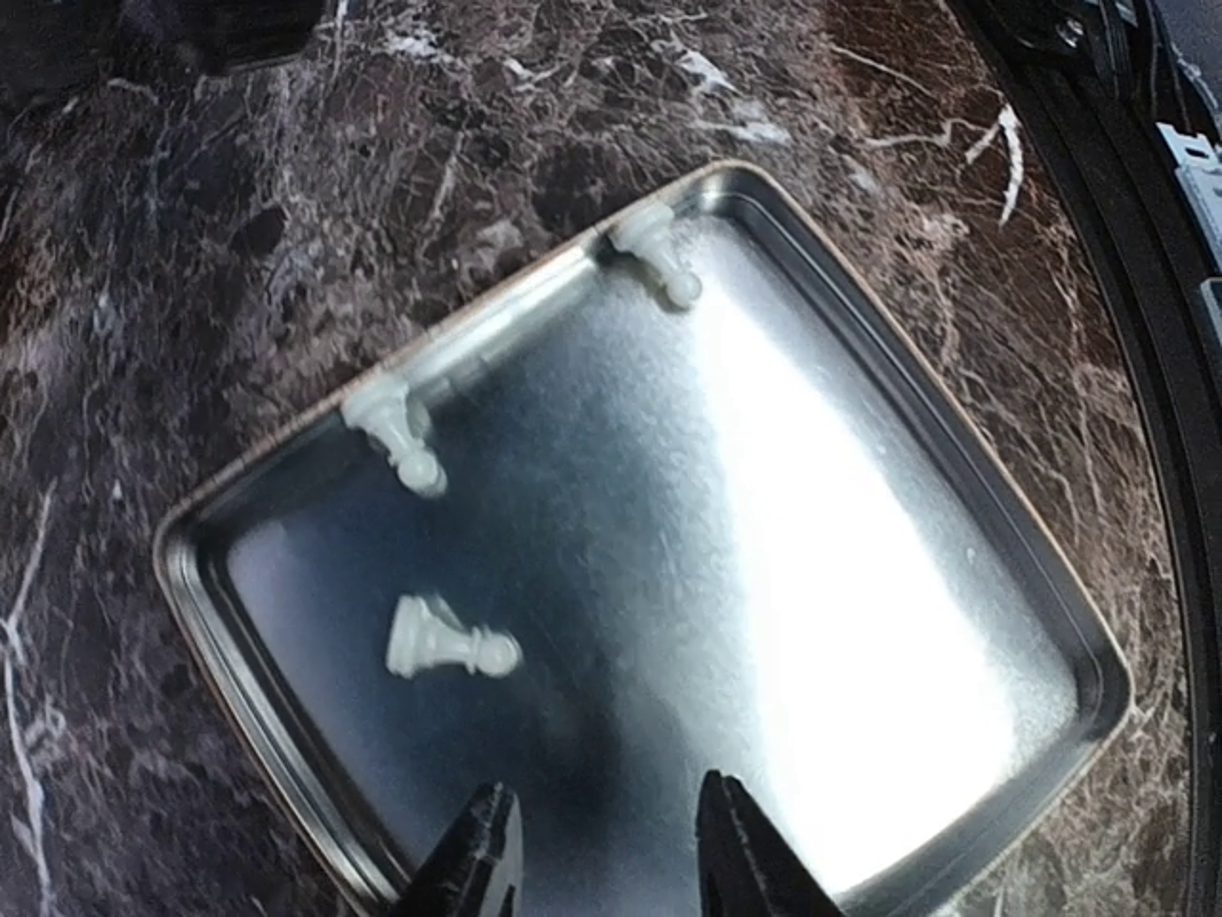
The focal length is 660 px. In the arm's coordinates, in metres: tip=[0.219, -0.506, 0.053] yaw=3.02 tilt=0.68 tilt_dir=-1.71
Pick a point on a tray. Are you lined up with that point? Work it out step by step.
Tray: at (760, 564)
Spot straight below the gripper: (607, 767)
Gap right in the picture: about 0.033 m
Gap up in the picture: about 0.041 m
Picture right, in the arm's axes = (cos(yaw), sin(yaw)) = (cos(3.02), sin(3.02)) = (-0.993, 0.121)
Picture up, in the arm's axes = (-sin(yaw), cos(yaw)) = (-0.121, -0.993)
Move = gap right * picture right + gap up * picture up = 0.033 * (-0.993, 0.121) + 0.041 * (-0.121, -0.993) = (-0.038, -0.037) m
New position = tip + move = (0.219, -0.506) + (-0.038, -0.037) = (0.181, -0.543) m
Distance to move = sqrt((-0.038)^2 + (-0.037)^2) = 0.053 m
Lined up (within 0.02 m)? 0.053 >= 0.02, so no
